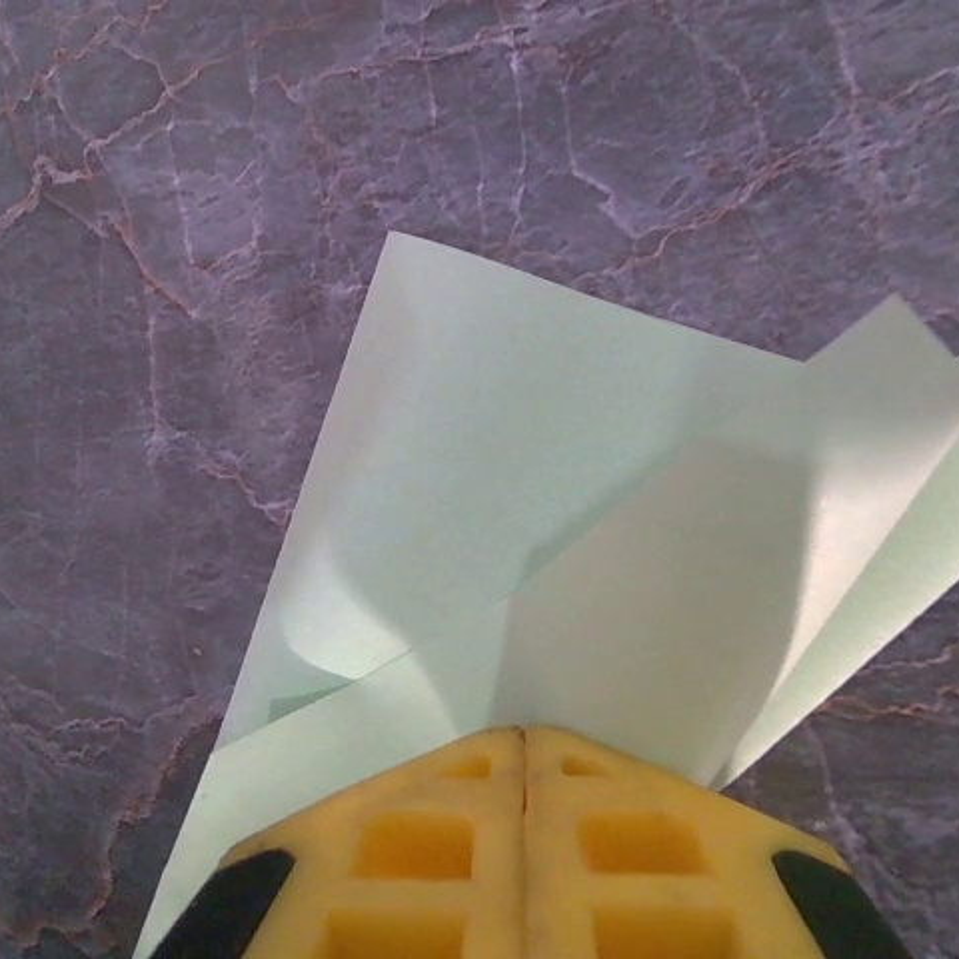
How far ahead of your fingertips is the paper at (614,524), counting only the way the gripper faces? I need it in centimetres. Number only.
1.0
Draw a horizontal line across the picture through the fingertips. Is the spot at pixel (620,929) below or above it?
below
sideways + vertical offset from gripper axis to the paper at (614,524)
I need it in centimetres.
0.9 to the right, 2.8 up
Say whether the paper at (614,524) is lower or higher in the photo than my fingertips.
higher
